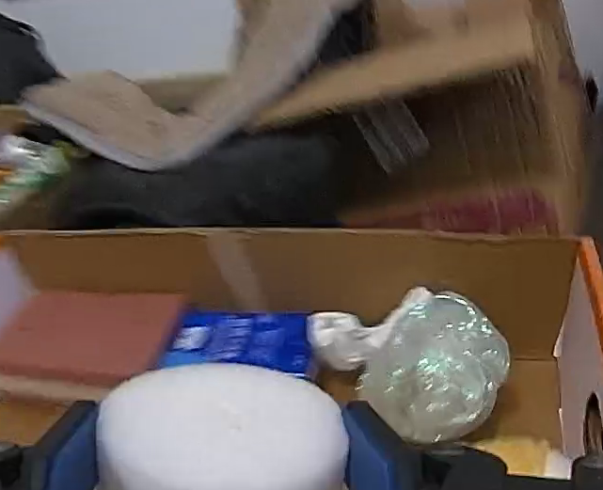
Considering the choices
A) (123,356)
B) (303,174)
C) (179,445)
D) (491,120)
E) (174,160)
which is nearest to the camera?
(179,445)

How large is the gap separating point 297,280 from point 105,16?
2.253ft

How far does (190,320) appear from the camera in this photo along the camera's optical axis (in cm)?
36.3

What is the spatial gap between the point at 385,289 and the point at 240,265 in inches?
2.98

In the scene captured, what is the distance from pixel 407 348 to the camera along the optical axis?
28.4 centimetres

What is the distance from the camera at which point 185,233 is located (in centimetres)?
36.3

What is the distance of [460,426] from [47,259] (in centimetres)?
24.9

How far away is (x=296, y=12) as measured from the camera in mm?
542

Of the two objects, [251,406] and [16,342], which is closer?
[251,406]

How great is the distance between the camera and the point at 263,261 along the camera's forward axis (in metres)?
0.358

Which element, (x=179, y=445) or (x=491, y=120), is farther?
(x=491, y=120)

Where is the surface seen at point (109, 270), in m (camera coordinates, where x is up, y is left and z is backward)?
(-0.014, 0.107, -0.382)

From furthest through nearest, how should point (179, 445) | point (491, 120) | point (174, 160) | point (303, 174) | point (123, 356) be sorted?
point (491, 120), point (174, 160), point (303, 174), point (123, 356), point (179, 445)

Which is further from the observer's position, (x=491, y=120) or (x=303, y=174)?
(x=491, y=120)

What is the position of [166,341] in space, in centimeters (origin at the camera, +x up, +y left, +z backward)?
(-4.8, 6.7, -34.4)

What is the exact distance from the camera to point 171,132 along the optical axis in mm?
485

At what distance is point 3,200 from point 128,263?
0.118 metres

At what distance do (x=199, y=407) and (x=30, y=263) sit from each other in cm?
30.0

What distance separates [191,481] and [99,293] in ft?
0.962

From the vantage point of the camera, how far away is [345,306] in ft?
1.168

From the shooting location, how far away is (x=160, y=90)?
0.896 meters

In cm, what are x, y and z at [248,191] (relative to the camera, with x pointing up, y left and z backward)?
(3.0, 2.9, -39.3)

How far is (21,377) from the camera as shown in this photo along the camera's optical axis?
0.338m
